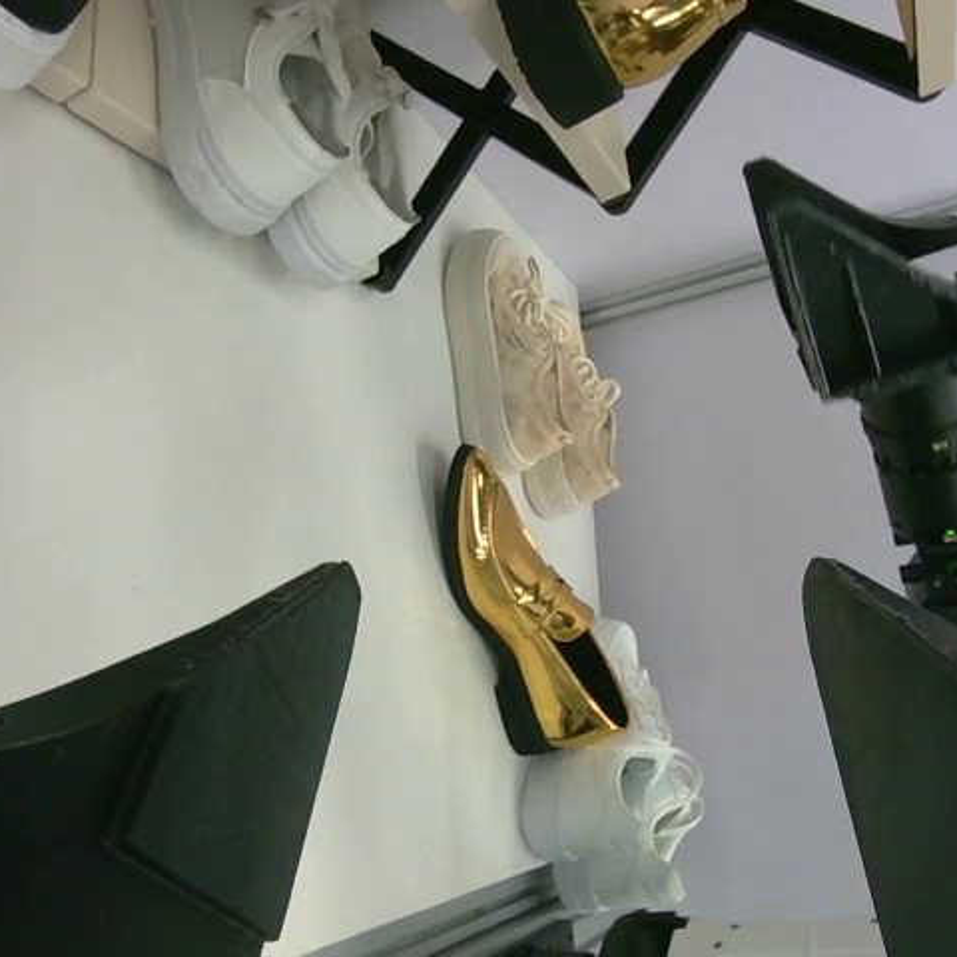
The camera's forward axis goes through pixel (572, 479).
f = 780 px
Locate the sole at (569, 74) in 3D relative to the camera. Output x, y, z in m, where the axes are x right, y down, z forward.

(-0.001, -0.185, 0.353)

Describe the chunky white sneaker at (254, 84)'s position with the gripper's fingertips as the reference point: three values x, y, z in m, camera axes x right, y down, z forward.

(-0.169, -0.227, 0.257)

